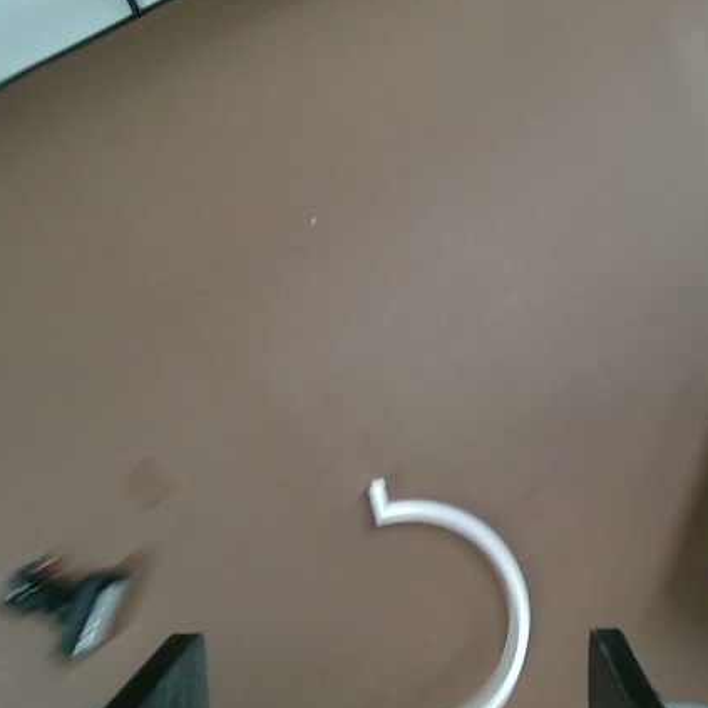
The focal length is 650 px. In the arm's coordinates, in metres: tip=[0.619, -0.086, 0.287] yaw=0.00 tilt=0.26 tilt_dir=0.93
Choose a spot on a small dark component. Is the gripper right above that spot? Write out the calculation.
Small dark component: pixel (86, 603)
Spot straight below the gripper: (364, 541)
Error right in the picture ≈ -0.167 m
Error up in the picture ≈ -0.028 m
Picture right, in the arm's axes = (cos(yaw), sin(yaw)) = (cos(0.00), sin(0.00)) = (1.000, 0.000)
Picture up, in the arm's axes = (-sin(yaw), cos(yaw)) = (0.000, 1.000)
Move = error right · picture right + error up · picture up = -0.167 · (1.000, 0.000) + (-0.028) · (0.000, 1.000) = (-0.167, -0.028) m
New position = tip + move = (0.619, -0.086) + (-0.167, -0.028) = (0.452, -0.114) m
Distance to move = √((-0.167)² + (-0.028)²) = 0.169 m
Lined up (within 0.02 m)? 0.169 ≥ 0.02, so no
